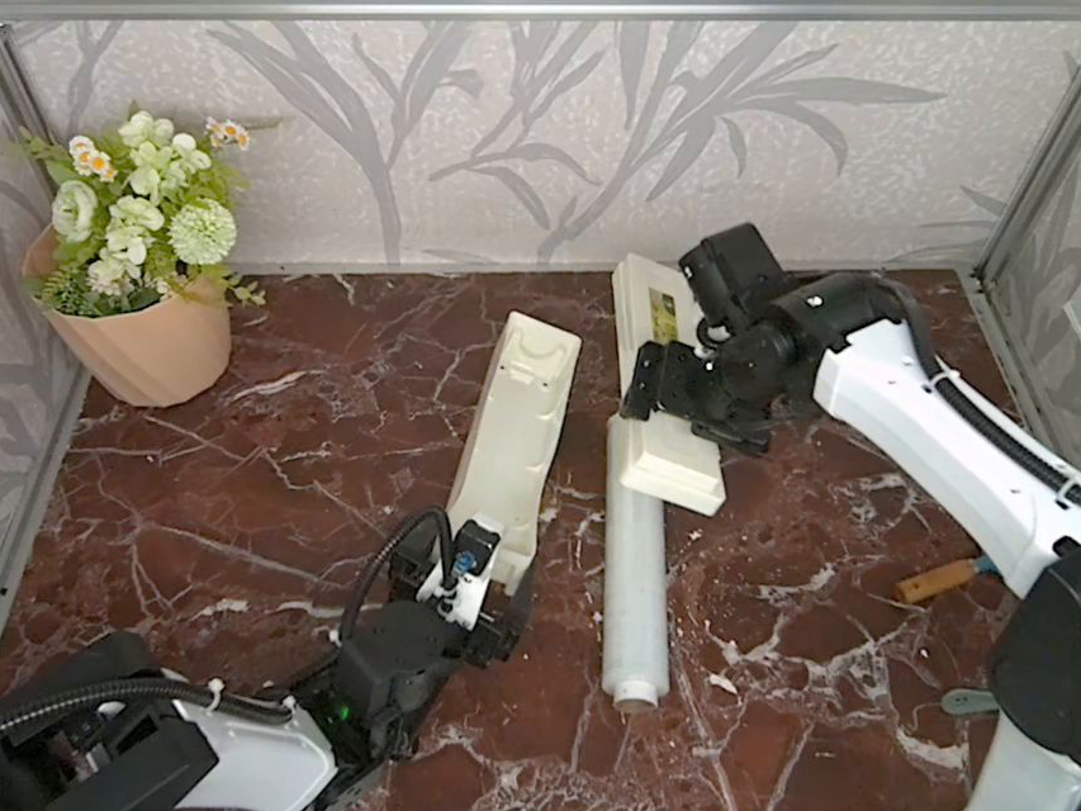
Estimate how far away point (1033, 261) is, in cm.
119.1
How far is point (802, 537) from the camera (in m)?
0.990
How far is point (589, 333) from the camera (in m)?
1.169
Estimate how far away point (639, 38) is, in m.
1.029
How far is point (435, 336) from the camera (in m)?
1.165
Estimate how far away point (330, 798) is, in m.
0.653
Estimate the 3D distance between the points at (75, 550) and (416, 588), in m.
0.433
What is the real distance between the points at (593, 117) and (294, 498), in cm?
55.9
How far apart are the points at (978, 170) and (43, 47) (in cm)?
111.0
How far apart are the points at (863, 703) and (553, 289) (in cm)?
60.3
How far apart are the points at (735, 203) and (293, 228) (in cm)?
57.9
